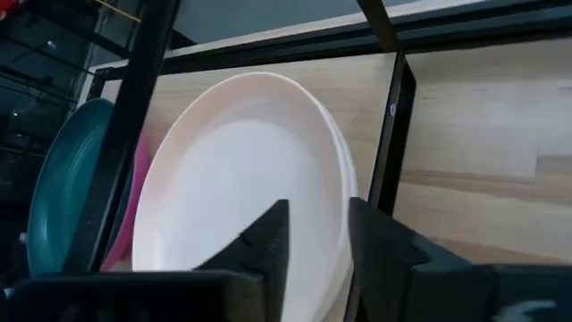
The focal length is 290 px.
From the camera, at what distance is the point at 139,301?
0.036 m

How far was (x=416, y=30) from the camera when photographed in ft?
0.662

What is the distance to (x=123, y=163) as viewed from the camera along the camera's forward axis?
0.087m

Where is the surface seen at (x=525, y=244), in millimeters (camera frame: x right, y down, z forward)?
(127, 45, 155)

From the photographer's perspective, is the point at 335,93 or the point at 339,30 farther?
the point at 339,30

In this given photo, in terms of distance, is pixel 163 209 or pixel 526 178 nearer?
pixel 526 178

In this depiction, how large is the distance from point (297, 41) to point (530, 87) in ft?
0.555

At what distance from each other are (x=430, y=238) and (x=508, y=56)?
12.3cm

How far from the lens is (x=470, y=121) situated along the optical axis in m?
0.183

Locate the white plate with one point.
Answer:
[342, 223]

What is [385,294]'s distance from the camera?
7.1 cm

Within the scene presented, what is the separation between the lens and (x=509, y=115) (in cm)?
17.2

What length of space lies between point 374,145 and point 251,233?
0.369 feet

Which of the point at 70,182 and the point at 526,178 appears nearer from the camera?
the point at 526,178

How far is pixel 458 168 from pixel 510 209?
3.5 cm

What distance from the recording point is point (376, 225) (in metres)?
0.080

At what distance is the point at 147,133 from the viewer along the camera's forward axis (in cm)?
30.8

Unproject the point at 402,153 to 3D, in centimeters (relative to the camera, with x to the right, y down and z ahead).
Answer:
(7.8, -0.6, 20.0)
